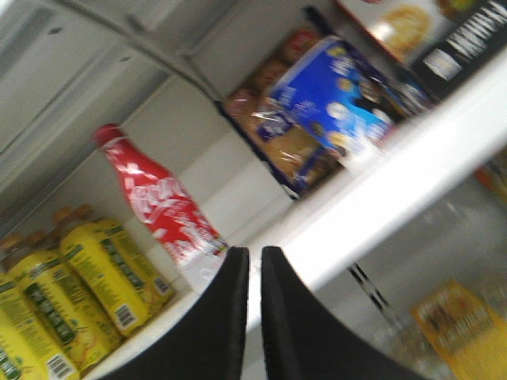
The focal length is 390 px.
If the red-labelled bottle @ <159, 199> rolls and bumps the yellow label @ <463, 328>, does the yellow label @ <463, 328> get pushed left or right as the camera sees it?
right
If the robot turned its wrist camera as little as possible so that the red-labelled bottle @ <159, 199> ended up dead centre, would it turn left or right?
left
